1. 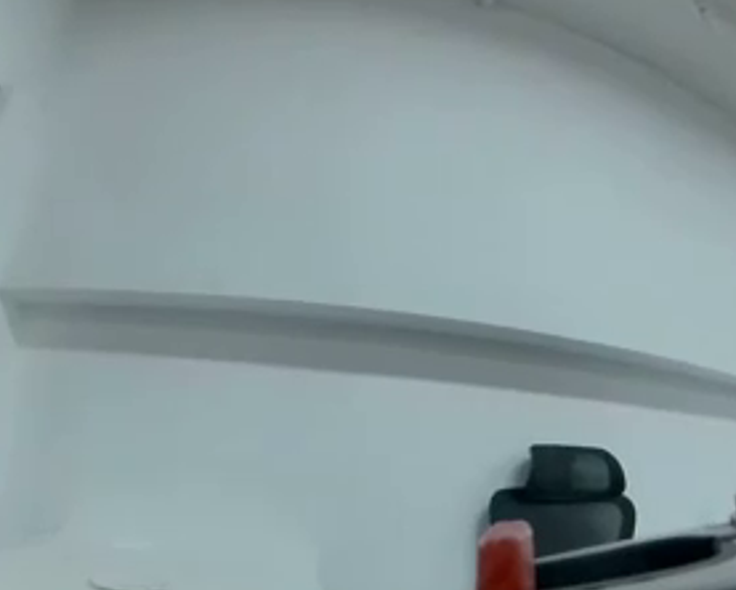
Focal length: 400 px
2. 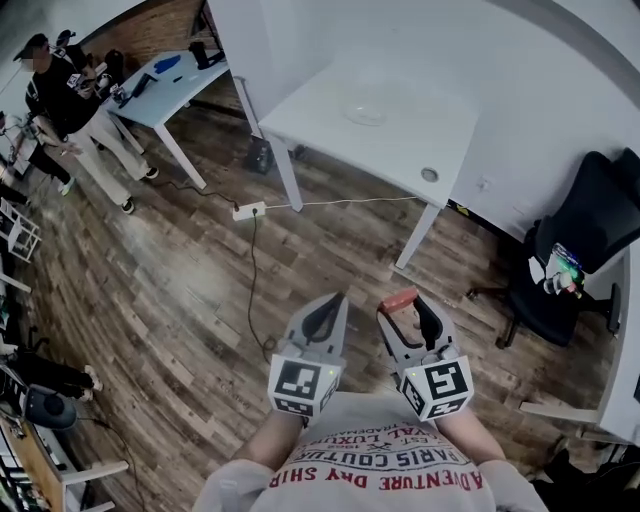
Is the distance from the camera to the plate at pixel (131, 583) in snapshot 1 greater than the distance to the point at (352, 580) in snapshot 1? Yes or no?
no
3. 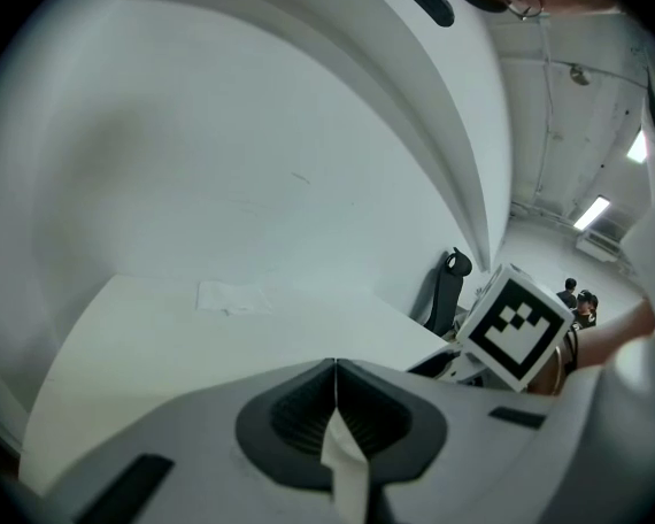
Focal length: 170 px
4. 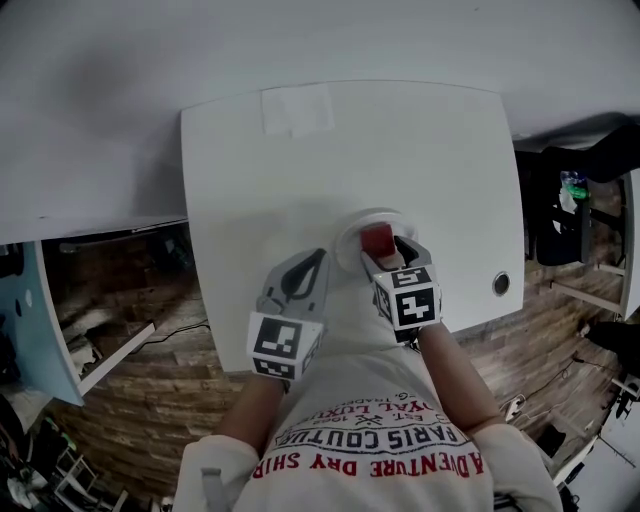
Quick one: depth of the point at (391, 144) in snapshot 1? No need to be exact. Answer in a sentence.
It's about 131 centimetres away.
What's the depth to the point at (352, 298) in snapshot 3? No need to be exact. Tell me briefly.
Maybe 56 centimetres.
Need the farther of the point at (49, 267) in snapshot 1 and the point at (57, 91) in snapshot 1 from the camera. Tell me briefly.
The point at (57, 91) in snapshot 1.
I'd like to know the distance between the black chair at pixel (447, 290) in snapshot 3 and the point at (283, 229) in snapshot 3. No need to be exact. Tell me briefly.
Around 113 centimetres.
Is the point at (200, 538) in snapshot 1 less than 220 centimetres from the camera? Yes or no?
yes
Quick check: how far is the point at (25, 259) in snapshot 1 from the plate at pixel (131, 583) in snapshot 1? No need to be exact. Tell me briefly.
About 98 centimetres apart.
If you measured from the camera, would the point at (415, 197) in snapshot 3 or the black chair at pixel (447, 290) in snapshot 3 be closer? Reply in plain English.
The point at (415, 197) in snapshot 3, by the look of it.
